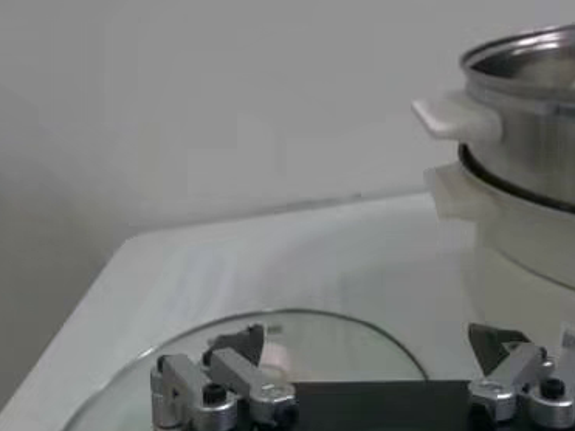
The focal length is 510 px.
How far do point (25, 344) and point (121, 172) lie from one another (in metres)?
0.346

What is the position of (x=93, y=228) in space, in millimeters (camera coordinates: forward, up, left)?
(755, -19, 273)

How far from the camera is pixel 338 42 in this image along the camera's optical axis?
2.068ft

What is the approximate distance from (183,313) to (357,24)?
39.6cm

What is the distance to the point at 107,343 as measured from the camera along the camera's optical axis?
0.510 m

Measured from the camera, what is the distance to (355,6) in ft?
2.008

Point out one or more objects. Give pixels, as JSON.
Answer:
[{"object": "glass cover", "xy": [113, 427]}]

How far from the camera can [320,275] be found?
55.1 cm

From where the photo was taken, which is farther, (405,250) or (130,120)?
(130,120)

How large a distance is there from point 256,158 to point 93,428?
15.50 inches

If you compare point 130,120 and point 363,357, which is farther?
point 130,120

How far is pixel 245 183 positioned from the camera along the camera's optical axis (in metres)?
0.714

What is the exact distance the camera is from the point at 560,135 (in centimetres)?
26.7

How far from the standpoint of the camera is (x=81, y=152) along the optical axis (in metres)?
0.710

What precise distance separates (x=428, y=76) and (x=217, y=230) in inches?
13.53

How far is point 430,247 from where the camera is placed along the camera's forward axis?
56.0 centimetres

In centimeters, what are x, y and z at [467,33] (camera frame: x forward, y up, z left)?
(61.5, 22.8, -22.5)

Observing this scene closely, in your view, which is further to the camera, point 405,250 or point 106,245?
point 106,245
